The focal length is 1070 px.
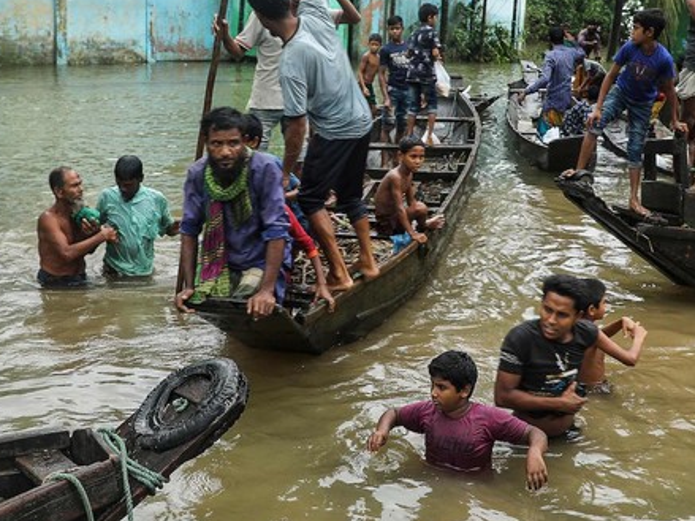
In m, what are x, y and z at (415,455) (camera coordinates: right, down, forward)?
(0.36, 1.01, 5.60)

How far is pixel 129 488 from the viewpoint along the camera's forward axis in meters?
3.46

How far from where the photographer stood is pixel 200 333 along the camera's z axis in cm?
737

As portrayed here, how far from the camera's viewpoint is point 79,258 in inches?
313

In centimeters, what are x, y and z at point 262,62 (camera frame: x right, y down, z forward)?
(-65, -150, 804)

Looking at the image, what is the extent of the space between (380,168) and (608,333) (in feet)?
14.5

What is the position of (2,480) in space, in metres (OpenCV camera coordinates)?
(-1.18, 0.75, 3.73)

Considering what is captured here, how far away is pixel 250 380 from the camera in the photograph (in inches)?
254

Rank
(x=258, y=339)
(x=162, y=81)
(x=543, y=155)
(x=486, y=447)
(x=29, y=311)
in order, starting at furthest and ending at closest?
1. (x=162, y=81)
2. (x=543, y=155)
3. (x=29, y=311)
4. (x=258, y=339)
5. (x=486, y=447)

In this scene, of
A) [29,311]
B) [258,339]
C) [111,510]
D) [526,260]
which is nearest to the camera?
[111,510]

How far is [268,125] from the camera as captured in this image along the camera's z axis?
27.3 feet

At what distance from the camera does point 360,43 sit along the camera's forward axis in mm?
26926

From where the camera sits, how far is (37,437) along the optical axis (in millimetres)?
3770

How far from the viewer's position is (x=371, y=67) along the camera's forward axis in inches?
558

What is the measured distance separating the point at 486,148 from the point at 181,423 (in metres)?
12.7

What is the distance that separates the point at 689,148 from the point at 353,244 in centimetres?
299

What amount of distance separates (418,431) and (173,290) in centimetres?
340

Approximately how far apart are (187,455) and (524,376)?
7.26 ft

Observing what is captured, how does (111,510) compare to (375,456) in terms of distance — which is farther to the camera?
(375,456)

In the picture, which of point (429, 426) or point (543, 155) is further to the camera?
point (543, 155)

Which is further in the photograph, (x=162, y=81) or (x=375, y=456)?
(x=162, y=81)

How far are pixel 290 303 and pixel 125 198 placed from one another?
209 cm

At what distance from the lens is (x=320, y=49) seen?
6.20 m
